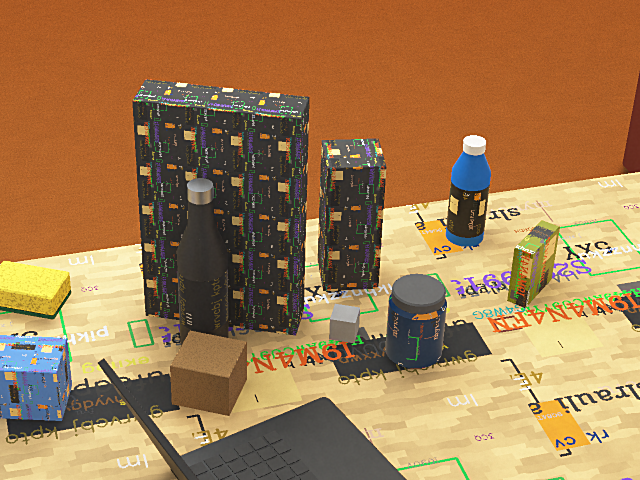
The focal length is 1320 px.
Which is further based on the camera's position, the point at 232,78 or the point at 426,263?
the point at 232,78

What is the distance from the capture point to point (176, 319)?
1.67m

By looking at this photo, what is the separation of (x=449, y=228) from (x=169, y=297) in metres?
0.41

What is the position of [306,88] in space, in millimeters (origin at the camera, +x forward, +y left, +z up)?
(3896, 40, 448)

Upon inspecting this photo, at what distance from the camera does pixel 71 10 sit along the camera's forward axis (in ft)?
14.06

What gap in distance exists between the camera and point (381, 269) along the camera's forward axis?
1.78m

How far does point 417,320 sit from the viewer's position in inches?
61.33

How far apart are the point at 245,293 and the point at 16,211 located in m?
1.83

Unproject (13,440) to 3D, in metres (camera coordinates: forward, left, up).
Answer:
(1.488, 0.346, -0.226)

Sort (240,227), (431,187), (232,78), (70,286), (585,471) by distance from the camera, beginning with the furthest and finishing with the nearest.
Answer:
(232,78)
(431,187)
(70,286)
(240,227)
(585,471)

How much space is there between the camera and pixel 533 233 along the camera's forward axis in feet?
5.59

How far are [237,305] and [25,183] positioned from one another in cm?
192.1

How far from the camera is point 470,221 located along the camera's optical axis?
1.80 metres

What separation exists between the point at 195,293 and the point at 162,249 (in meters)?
0.09

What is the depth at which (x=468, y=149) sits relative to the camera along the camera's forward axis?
1.75 m

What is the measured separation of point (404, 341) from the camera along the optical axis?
1581 mm

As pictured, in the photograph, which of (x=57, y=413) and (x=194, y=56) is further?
(x=194, y=56)
